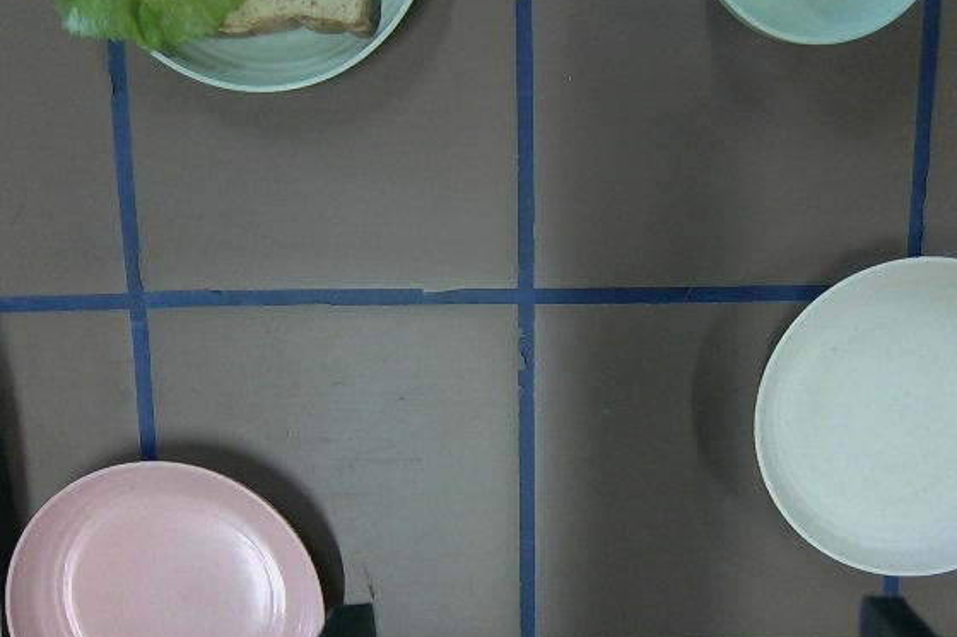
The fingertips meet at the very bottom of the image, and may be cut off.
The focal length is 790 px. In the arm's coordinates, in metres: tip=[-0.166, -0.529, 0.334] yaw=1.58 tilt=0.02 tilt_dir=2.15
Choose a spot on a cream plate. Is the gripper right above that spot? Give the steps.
Cream plate: at (920, 415)
Where the gripper would land: (564, 370)
Offset right in the picture ≈ 0.226 m
Offset up in the picture ≈ -0.034 m
Picture right, in the arm's axes = (cos(yaw), sin(yaw)) = (cos(1.58), sin(1.58)) = (-0.009, 1.000)
Picture up, in the arm's axes = (-sin(yaw), cos(yaw)) = (-1.000, -0.009)
Move = offset right * picture right + offset up * picture up = 0.226 * (-0.009, 1.000) + (-0.034) * (-1.000, -0.009) = (0.032, 0.226) m
New position = tip + move = (-0.166, -0.529) + (0.032, 0.226) = (-0.134, -0.303) m
Length of the move = sqrt(0.032^2 + 0.226^2) = 0.228 m
Lined up (within 0.02 m)? 0.228 >= 0.02, so no
